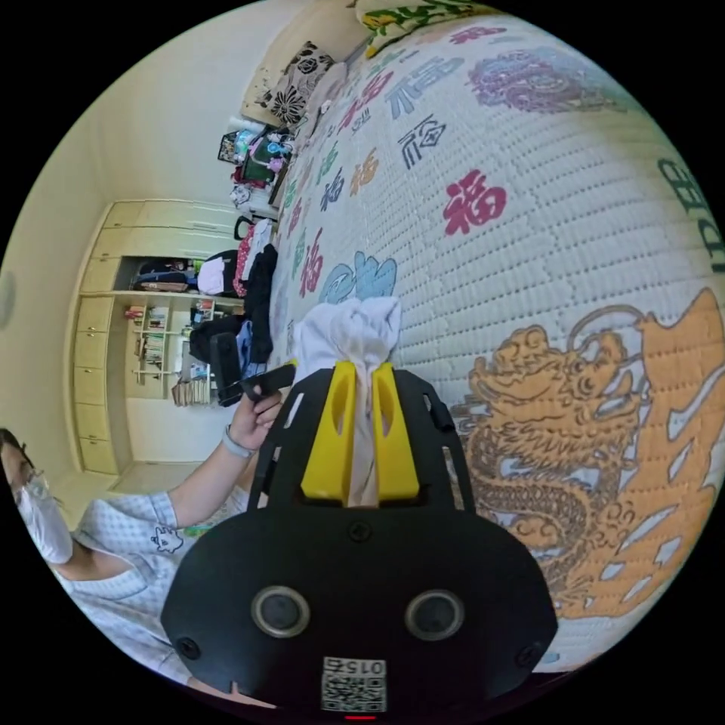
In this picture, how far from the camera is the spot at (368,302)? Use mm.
About 166mm.
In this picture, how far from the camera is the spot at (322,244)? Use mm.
About 283mm.
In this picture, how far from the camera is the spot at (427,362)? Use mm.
About 129mm.
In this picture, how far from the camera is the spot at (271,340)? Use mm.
About 604mm.
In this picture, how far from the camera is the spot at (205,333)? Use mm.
About 638mm.
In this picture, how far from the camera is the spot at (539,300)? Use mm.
About 73mm.
